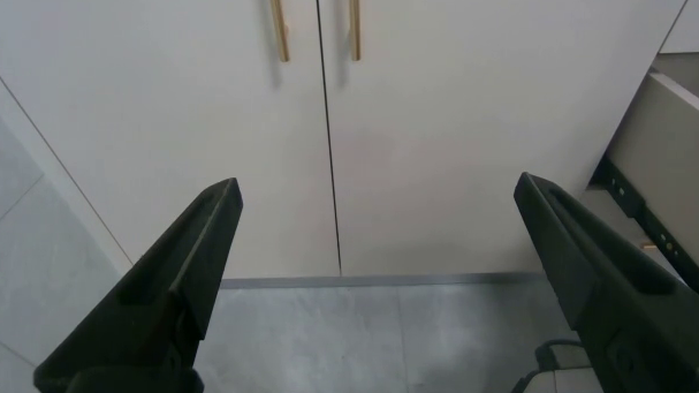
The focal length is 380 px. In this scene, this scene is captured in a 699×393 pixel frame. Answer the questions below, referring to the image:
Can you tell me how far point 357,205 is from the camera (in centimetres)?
54.7

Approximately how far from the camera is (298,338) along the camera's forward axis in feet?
2.25

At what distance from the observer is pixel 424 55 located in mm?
405

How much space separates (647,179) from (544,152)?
0.15 m

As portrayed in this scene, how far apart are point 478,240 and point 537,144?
7.48 inches

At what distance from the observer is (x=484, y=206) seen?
1.844ft

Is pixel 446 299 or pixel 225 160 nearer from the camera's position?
pixel 225 160

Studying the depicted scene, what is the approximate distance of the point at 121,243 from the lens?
613 mm

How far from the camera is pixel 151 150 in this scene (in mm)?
478

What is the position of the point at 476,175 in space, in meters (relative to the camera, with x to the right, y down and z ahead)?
(0.175, -0.029, 0.519)

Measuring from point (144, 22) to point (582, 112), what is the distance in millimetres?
504

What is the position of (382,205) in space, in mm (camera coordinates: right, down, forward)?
(48, 13, 550)

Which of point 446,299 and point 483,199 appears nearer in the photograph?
point 483,199

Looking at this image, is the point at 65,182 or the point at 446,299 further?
the point at 446,299

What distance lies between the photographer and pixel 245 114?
1.461ft

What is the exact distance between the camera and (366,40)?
391 mm

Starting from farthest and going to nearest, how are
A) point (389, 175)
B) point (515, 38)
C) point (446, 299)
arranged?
point (446, 299) → point (389, 175) → point (515, 38)

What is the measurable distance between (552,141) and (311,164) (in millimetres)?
316

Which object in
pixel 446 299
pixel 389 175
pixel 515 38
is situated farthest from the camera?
pixel 446 299

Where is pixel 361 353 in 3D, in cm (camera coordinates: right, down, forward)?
(2.0, 28.3, 67.1)

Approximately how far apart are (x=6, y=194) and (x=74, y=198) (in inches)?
3.34

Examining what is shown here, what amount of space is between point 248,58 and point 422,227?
34.7 cm

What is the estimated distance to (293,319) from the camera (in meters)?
0.71
